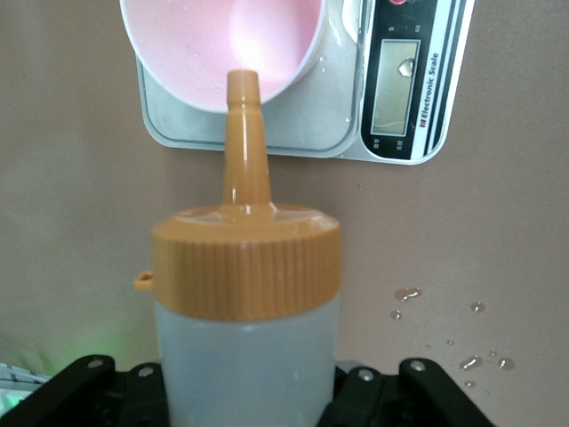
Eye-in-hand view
<question>Range to the pink cup at pixel (222, 44) (centimetres)? Round it. Just the number.</question>
<answer>19</answer>
<question>How far does the small grey scale at pixel (418, 88) lie from the point of view of this shot (centimetres)? Round it. Just the number.</question>
<answer>20</answer>
<question>Identify the one closer to the camera: the sauce at pixel (244, 347) or the point at (276, 126).</question>
<answer>sauce at pixel (244, 347)</answer>
<question>What is the distance between the camera and the point at (324, 184) (centimetres)? Round it. Just the number.</question>
<answer>26</answer>
<question>Distance of the point at (509, 54) from the lens (centimetres)? Round it. Just the number.</question>
<answer>20</answer>
<question>Along the optical axis, what's the offset from the point at (56, 386) to the point at (397, 65) (centimetres)? Round it. Just the number.</question>
<answer>11</answer>
